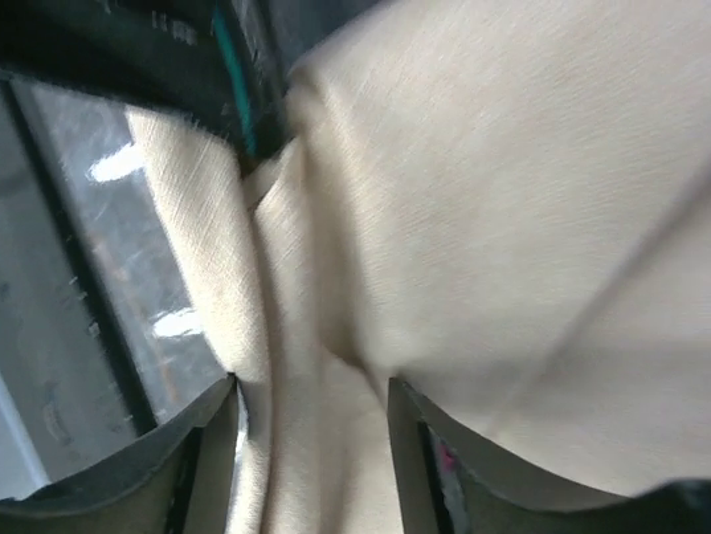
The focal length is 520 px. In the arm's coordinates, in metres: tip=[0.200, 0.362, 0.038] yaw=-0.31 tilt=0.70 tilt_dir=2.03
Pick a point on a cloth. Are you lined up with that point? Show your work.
Cloth: at (497, 219)
Spot straight below the gripper: (335, 372)
Offset right in the image: about 0.041 m
Offset up in the image: about 0.049 m
Image right, in the arm's axes = (cos(yaw), sin(yaw)) = (cos(-0.31), sin(-0.31)) = (0.952, -0.305)
Image up, in the arm's axes = (-sin(yaw), cos(yaw)) = (0.305, 0.952)
Move = offset right * image right + offset up * image up = 0.041 * (0.952, -0.305) + 0.049 * (0.305, 0.952) = (0.054, 0.034) m
Target = tip + move = (0.200, 0.362) + (0.054, 0.034) = (0.254, 0.396) m
Length of the move = sqrt(0.054^2 + 0.034^2) = 0.064 m
Lined up (within 0.02 m)? 0.064 >= 0.02, so no
